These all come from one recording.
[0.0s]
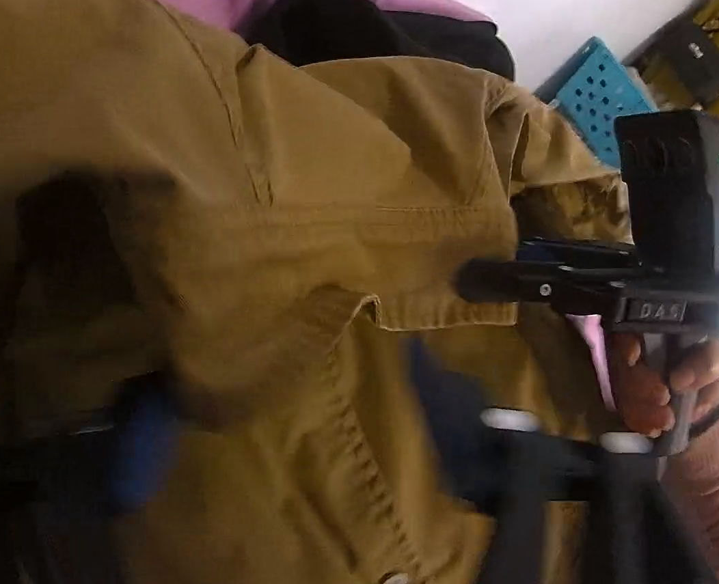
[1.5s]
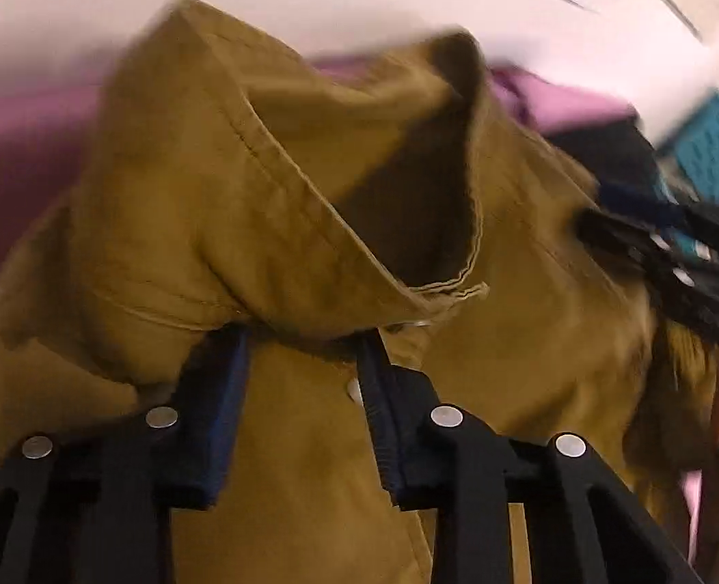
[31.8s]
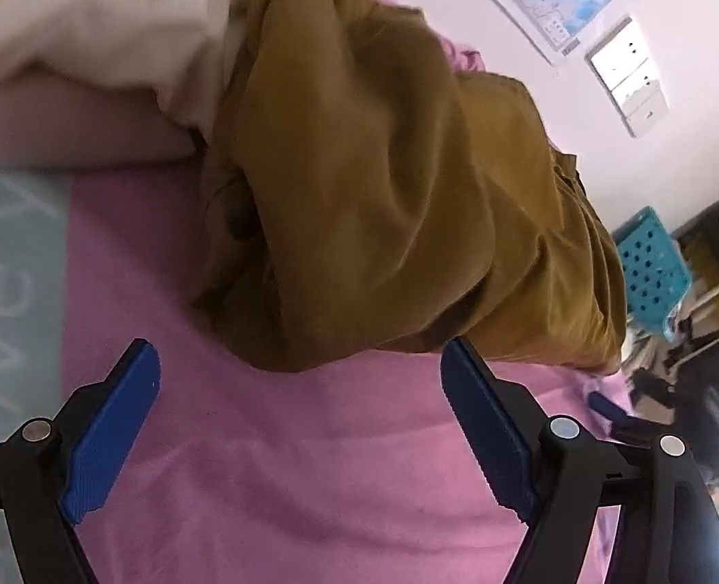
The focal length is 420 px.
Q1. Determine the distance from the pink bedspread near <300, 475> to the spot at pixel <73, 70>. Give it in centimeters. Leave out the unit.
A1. 14

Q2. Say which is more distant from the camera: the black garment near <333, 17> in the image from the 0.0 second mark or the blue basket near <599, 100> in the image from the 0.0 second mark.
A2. blue basket

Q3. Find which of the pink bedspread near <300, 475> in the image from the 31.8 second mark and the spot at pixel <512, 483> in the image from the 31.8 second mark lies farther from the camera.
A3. pink bedspread near <300, 475> in the image from the 31.8 second mark

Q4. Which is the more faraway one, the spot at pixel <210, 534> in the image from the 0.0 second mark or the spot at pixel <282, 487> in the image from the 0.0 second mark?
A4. spot at pixel <282, 487> in the image from the 0.0 second mark

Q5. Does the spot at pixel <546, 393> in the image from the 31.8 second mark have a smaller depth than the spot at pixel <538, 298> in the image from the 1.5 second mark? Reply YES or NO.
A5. NO.

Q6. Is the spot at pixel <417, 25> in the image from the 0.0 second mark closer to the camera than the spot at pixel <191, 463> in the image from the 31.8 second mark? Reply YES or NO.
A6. NO.

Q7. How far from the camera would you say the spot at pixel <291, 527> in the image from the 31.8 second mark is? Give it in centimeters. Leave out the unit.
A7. 11

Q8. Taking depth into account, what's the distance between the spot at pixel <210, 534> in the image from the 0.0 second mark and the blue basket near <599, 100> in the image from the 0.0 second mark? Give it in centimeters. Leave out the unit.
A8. 88

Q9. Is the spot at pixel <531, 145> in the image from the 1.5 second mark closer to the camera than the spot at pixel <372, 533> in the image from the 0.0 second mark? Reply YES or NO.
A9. NO.

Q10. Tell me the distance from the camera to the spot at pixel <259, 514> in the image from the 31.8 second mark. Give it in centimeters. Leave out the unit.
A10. 11

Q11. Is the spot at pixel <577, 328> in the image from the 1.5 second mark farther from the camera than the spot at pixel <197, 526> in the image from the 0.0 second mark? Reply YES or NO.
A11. YES.

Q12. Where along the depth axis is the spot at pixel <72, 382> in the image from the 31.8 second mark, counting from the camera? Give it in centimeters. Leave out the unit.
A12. 9

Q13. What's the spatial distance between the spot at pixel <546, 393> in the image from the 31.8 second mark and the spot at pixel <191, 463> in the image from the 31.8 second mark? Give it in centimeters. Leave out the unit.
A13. 26

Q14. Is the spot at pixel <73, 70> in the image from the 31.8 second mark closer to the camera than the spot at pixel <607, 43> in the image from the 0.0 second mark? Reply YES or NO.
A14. YES.

